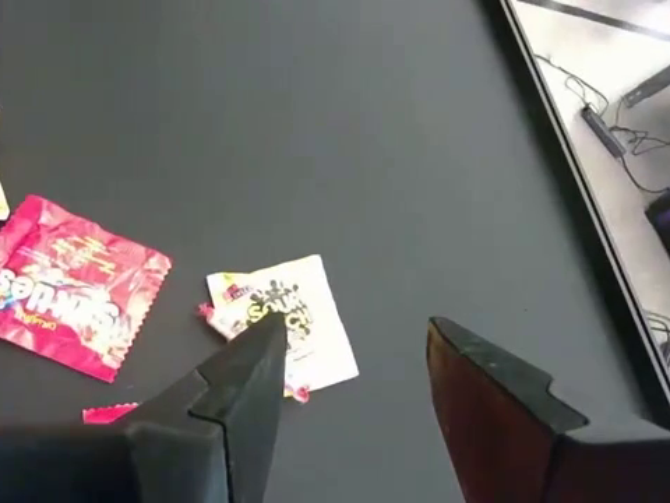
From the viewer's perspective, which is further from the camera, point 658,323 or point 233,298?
point 658,323

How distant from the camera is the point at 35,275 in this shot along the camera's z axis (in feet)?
0.726

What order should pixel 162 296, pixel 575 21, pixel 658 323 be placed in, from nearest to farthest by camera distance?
1. pixel 162 296
2. pixel 658 323
3. pixel 575 21

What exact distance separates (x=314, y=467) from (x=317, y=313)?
0.088 meters

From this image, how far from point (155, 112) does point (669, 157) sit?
2906 mm

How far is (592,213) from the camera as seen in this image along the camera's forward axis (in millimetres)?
439

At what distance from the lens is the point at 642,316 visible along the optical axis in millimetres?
416

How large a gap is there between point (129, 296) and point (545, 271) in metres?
0.339

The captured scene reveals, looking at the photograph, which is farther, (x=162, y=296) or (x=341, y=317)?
(x=341, y=317)

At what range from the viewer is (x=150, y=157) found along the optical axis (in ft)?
0.900

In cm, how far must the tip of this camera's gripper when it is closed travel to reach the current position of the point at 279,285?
17.3

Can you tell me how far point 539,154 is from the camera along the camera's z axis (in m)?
0.462

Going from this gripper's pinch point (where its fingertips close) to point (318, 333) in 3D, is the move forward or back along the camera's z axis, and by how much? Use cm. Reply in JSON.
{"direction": "forward", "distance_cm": 16.8}

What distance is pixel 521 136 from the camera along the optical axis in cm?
45.7

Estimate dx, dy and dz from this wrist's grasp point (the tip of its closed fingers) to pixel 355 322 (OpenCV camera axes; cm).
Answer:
(0.6, 2.8, 19.1)

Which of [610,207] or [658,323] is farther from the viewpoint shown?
[610,207]

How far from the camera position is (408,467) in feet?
0.927

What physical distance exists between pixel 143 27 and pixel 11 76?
9.1cm

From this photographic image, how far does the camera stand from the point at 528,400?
6.5 cm

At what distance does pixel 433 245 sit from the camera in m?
0.355

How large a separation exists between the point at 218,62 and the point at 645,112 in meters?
2.892

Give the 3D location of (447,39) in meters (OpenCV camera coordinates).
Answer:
(0.112, -0.212, 0.456)

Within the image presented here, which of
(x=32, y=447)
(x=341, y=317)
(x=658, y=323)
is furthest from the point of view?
(x=658, y=323)

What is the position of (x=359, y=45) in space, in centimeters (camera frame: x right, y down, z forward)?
(2.1, -17.9, 39.4)

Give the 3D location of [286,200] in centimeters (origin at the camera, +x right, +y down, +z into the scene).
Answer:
(-3.3, -3.5, 30.8)

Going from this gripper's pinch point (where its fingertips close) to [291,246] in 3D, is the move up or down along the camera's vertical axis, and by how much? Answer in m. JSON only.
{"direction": "up", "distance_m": 0.022}

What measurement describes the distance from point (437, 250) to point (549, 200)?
0.162 meters
